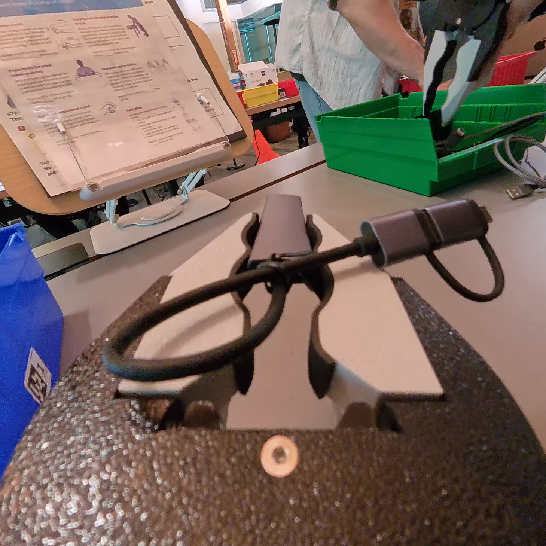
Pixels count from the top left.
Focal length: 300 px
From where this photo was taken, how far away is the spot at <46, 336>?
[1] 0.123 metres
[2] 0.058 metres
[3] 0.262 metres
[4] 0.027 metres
[3]

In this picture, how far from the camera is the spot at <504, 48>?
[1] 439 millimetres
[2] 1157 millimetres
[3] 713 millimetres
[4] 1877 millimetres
[2]

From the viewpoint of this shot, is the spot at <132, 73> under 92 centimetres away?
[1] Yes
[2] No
[1]

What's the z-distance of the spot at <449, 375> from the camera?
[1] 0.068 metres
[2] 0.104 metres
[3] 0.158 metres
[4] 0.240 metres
[1]

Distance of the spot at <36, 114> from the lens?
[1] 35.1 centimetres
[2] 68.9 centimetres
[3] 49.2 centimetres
[1]

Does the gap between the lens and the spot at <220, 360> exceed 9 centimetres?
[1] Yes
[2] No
[2]

